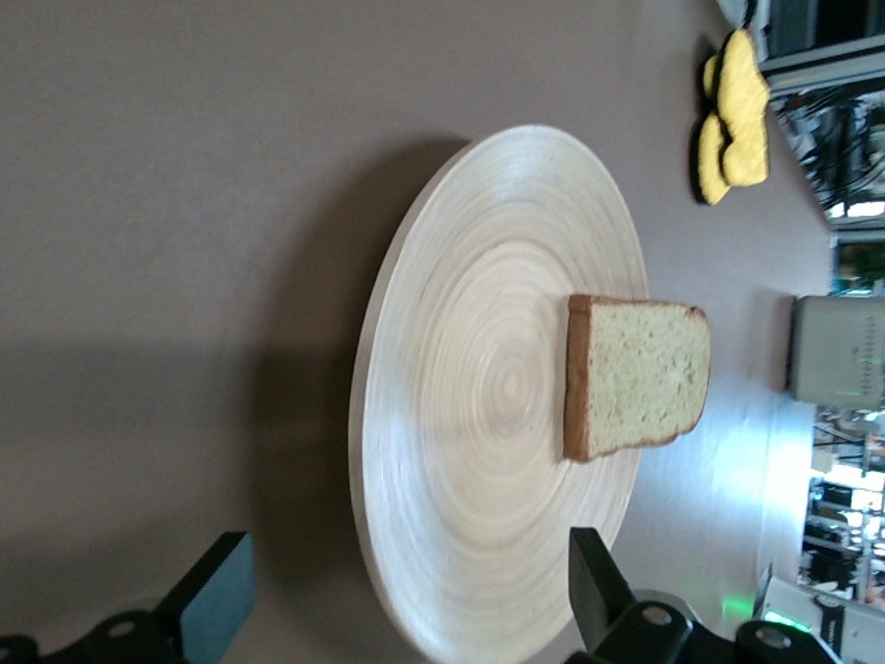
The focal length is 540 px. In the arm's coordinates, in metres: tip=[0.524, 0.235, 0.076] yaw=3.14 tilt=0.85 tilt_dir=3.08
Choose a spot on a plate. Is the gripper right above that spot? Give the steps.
Plate: pixel (470, 417)
Spot straight below the gripper: (270, 475)
Gap right in the picture ≈ 0.117 m
Gap up in the picture ≈ 0.000 m
Picture right, in the arm's axes = (cos(yaw), sin(yaw)) = (cos(3.14), sin(3.14)) = (-1.000, 0.002)
Picture up, in the arm's axes = (-sin(yaw), cos(yaw)) = (-0.002, -1.000)
Move = gap right × picture right + gap up × picture up = 0.117 × (-1.000, 0.002) + 0.000 × (-0.002, -1.000) = (-0.117, 0.000) m
Target = tip + move = (0.524, 0.235) + (-0.117, 0.000) = (0.407, 0.235) m
Length of the move = √((-0.117)² + 0.000²) = 0.117 m
Lined up (within 0.02 m)? 0.117 ≥ 0.02, so no
